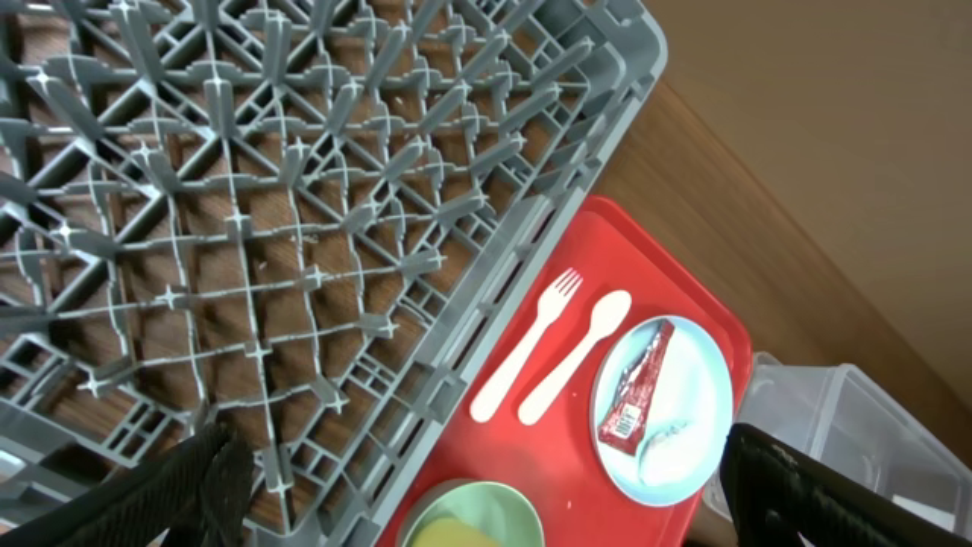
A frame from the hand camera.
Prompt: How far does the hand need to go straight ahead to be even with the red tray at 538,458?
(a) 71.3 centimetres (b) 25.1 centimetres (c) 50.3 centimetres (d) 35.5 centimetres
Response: b

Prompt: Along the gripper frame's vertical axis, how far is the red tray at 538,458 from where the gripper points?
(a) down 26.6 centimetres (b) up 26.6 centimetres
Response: a

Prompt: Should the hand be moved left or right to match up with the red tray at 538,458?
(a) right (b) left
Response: a

